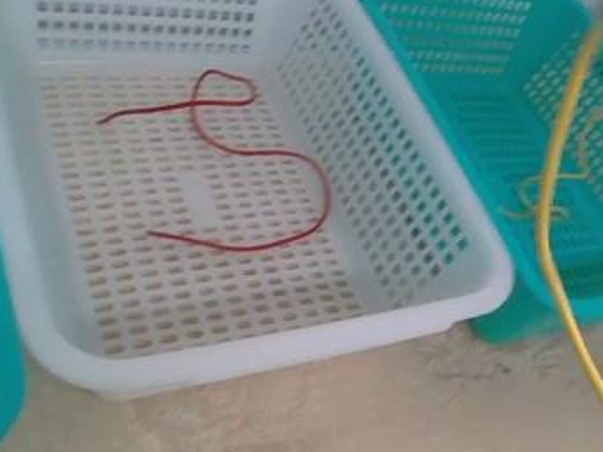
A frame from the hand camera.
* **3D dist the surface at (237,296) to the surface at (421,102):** 18cm.
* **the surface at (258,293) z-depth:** 45cm.
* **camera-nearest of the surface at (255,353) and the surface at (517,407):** The surface at (255,353).
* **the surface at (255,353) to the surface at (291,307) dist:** 14cm.
